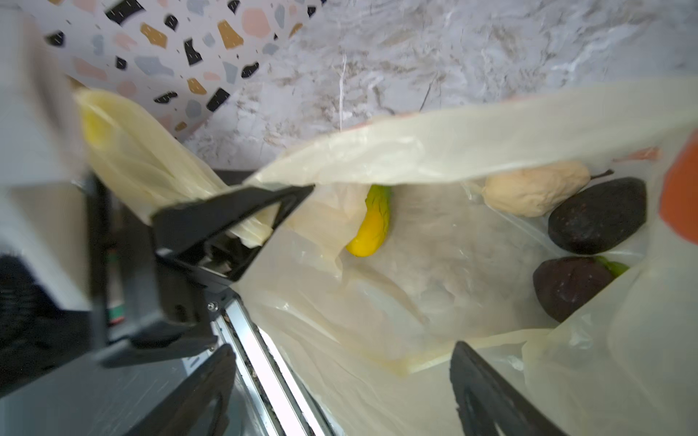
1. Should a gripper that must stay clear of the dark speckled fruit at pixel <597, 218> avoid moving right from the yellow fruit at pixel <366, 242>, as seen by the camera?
yes
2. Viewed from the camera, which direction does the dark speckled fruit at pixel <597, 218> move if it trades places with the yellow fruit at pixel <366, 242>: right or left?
left
